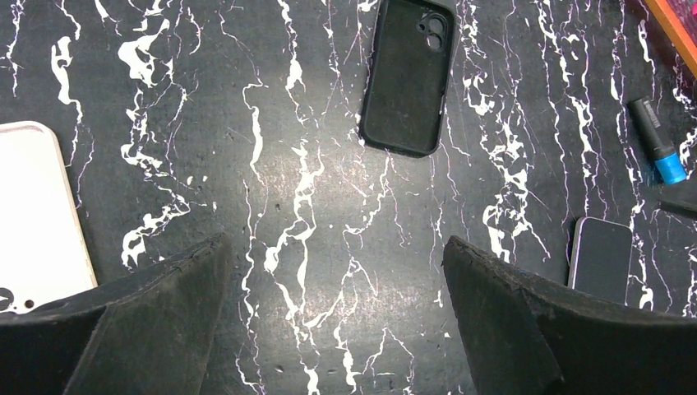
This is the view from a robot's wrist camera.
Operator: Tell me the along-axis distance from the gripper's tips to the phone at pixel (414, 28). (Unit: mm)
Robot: 267
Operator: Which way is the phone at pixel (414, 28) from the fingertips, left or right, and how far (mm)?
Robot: right 73
